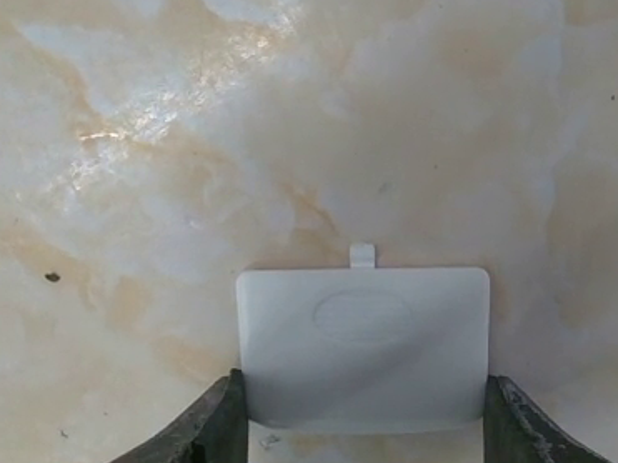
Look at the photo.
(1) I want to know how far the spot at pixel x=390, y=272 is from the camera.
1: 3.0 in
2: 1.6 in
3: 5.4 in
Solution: 3
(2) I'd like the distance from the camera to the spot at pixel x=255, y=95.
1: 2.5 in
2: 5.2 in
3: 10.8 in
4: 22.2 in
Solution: 2
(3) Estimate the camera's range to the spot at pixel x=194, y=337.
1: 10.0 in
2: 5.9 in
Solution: 2
